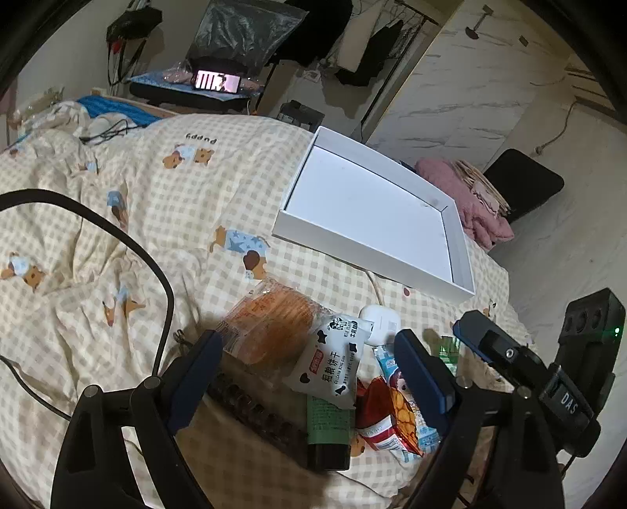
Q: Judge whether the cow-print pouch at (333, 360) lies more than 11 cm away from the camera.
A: yes
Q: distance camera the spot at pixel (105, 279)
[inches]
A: 7.0 in
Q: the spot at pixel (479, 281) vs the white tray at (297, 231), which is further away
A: the spot at pixel (479, 281)
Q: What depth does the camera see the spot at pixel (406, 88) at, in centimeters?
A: 89.7 cm
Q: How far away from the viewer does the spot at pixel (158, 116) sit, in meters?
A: 0.496 m
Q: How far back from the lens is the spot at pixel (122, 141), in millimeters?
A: 283 mm
